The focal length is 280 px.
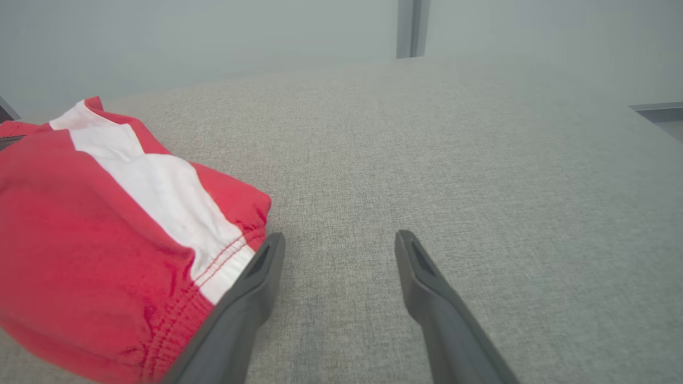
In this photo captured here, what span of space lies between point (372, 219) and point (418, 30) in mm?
586

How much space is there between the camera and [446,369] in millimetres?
60

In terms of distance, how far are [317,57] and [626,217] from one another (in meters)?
0.605

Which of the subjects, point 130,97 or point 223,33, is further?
point 223,33

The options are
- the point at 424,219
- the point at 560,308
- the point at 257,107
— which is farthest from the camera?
the point at 257,107

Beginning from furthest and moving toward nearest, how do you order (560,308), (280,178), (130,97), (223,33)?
(223,33), (130,97), (280,178), (560,308)

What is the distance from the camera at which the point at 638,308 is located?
4.56 inches

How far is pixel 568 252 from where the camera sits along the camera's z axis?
0.139 meters

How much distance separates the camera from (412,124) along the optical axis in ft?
0.761

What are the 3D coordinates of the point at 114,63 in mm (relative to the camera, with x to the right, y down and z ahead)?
(-498, -283, 601)

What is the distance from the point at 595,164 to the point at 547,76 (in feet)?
0.496

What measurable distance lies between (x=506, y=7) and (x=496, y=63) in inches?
15.27

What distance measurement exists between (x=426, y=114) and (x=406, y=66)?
0.119m

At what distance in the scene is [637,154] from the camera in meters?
0.190

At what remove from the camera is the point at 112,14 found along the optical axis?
1.778 ft

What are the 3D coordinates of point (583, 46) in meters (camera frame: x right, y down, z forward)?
(0.555, -0.335, 0.644)

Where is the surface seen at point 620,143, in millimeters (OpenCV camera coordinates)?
(205, -36, 202)

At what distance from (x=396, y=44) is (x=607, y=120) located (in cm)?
48.5

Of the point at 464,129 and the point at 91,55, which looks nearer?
the point at 464,129

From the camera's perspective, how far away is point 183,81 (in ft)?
2.075

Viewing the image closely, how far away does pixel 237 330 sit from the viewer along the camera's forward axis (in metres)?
0.065

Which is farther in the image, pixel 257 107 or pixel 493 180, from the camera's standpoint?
pixel 257 107

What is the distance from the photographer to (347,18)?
58.3cm
